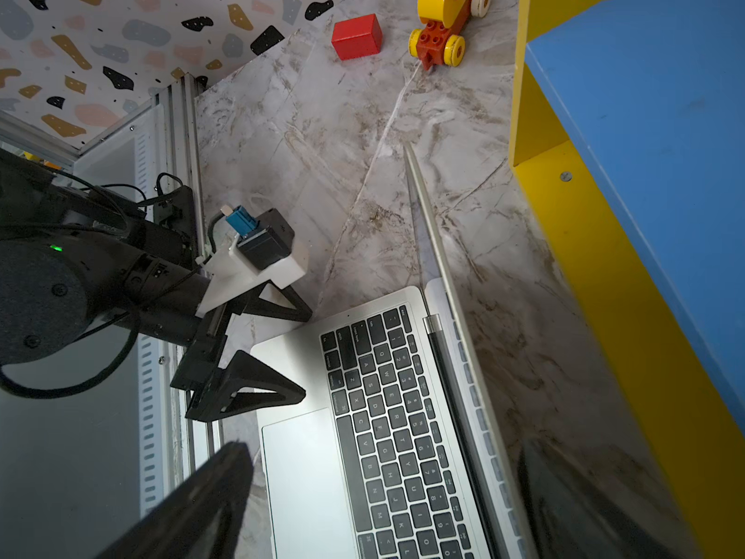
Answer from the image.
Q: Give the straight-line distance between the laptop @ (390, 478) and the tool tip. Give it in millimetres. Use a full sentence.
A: The distance from the fingertips to the laptop @ (390, 478) is 230 mm.
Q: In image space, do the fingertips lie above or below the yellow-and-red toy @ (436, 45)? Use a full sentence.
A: The fingertips appear below the yellow-and-red toy @ (436, 45) in the photo.
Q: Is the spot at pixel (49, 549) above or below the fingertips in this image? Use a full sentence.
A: The spot at pixel (49, 549) appears below the fingertips in the image.
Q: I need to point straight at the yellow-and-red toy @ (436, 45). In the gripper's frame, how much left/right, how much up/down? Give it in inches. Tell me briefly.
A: It's 2.1 in to the right and 5.8 in up.
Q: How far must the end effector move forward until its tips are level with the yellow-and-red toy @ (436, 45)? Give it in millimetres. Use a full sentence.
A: The gripper's remaining advance to be level with the yellow-and-red toy @ (436, 45) is 358 mm.
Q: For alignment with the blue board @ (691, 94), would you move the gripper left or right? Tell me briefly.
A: The blue board @ (691, 94) lies to the gripper's right.
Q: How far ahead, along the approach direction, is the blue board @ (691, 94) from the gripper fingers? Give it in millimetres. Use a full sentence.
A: The along-axis distance from the fingertips to the blue board @ (691, 94) works out to 112 mm.
